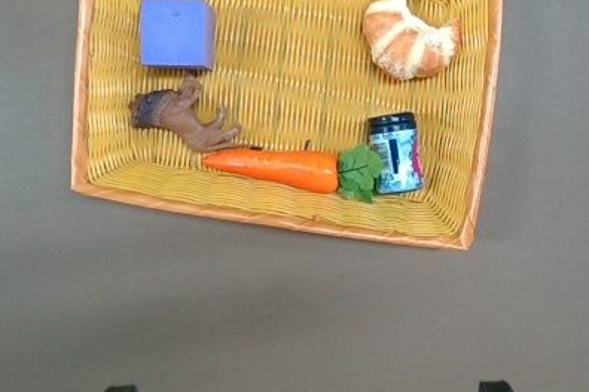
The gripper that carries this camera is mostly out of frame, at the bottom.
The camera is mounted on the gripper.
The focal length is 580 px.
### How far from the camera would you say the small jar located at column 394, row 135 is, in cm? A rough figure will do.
57 centimetres from the camera.

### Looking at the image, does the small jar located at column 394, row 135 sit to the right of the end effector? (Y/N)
Y.

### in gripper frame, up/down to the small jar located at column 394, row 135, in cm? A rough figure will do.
The small jar located at column 394, row 135 is 6 centimetres up.

